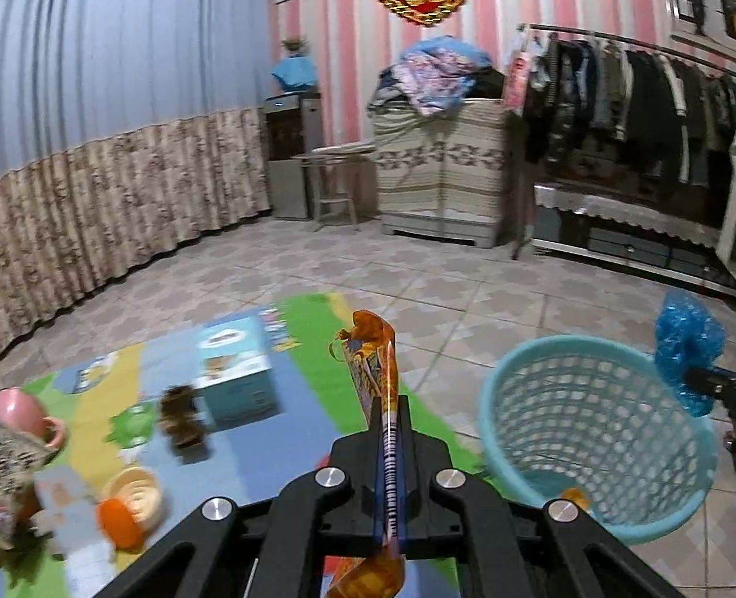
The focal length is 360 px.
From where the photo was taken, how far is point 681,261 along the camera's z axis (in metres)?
1.470

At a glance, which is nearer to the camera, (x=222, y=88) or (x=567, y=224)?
(x=567, y=224)

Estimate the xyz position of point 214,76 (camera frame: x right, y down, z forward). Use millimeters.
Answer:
(-1200, -1717, 2211)

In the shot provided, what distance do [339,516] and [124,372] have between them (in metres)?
0.434

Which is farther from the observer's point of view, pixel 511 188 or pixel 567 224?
pixel 511 188

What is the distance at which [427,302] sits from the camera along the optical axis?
150.7 centimetres

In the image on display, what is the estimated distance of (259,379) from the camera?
1.018 ft

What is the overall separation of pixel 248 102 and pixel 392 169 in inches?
58.33

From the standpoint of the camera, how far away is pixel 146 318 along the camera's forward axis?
1550 mm

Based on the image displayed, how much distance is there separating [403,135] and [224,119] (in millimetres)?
1473

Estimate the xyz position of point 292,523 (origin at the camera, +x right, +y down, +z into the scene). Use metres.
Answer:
(-0.015, 0.043, 0.060)

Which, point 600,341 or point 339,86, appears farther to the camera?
point 339,86

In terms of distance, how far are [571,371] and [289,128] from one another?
9.004 feet

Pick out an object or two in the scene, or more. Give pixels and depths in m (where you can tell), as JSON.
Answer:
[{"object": "crumpled packet", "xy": [1, 482]}, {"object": "colourful mat", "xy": [296, 444], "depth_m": 0.286}, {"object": "pink cup", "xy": [24, 418]}, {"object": "blue tissue box", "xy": [235, 377], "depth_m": 0.300}, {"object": "light blue mesh basket", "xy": [594, 433]}, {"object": "orange snack wrapper", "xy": [375, 357], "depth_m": 0.143}]

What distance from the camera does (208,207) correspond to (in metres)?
2.560

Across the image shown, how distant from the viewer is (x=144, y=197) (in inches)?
82.20

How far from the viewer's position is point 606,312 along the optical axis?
1.338 meters

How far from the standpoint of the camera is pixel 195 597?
3.8 cm
